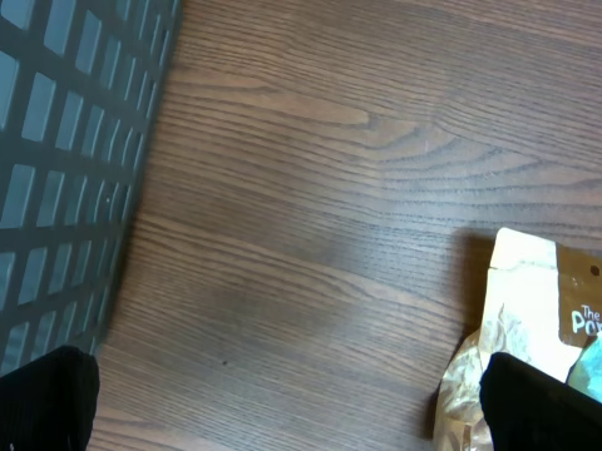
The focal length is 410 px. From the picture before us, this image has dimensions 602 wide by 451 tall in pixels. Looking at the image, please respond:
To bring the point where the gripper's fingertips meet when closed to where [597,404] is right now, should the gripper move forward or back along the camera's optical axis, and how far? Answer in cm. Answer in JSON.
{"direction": "back", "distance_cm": 2.4}

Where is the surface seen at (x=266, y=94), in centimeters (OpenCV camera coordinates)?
(-2.7, -10.2, 31.7)

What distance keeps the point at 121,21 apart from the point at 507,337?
0.294m

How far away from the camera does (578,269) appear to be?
0.894 feet

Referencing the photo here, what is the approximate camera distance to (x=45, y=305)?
0.654 ft

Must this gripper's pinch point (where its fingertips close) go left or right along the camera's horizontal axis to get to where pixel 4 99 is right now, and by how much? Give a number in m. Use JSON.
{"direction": "left", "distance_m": 0.099}

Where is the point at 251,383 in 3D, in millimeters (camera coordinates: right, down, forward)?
(-40, 126, 320)

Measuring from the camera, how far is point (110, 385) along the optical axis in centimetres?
32.5

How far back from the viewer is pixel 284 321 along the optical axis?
1.046 feet

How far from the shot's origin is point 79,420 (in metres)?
0.090

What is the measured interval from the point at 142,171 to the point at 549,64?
1.050 ft

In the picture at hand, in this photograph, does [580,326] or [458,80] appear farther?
[458,80]

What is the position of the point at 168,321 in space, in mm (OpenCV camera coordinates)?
(-106, 77, 322)

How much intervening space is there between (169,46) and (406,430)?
34.6cm

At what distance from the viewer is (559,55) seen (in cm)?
30.9

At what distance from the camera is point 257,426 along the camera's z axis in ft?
1.052

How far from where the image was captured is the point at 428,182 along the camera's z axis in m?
0.313

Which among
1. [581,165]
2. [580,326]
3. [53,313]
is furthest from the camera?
[581,165]

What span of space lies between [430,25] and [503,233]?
0.546ft

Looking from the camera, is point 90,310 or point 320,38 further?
point 320,38

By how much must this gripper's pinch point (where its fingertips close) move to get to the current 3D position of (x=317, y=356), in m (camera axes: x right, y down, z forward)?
(0.018, 0.068, 0.223)

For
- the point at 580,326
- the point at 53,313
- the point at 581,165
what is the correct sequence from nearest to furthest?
the point at 53,313, the point at 580,326, the point at 581,165

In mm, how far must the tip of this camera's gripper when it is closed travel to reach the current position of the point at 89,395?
48

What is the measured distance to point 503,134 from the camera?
311 millimetres

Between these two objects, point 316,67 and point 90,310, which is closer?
point 90,310

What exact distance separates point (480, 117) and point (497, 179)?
0.160 ft

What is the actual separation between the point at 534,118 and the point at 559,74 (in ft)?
0.122
